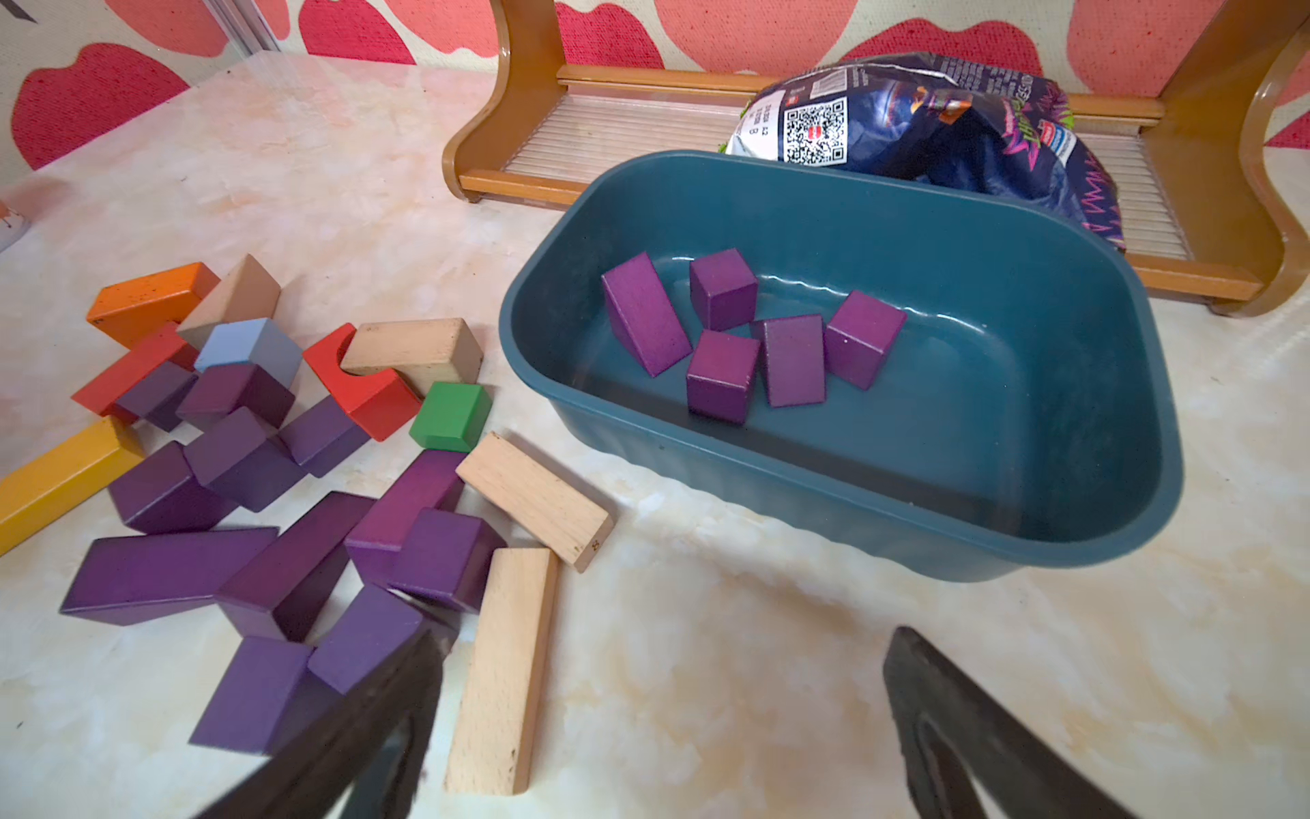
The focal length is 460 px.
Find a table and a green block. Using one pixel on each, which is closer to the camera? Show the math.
Table: at (778, 673), depth ≈ 17.3 cm
Green block: at (453, 417), depth ≈ 23.2 cm
Comparison: 17.3 < 23.2
Closer: table
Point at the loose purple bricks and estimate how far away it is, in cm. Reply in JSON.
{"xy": [169, 572], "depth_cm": 19.7}
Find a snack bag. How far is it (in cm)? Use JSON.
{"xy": [957, 135], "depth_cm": 23.4}
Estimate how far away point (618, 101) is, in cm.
44.2
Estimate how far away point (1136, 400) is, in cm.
15.8
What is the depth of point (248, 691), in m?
0.157
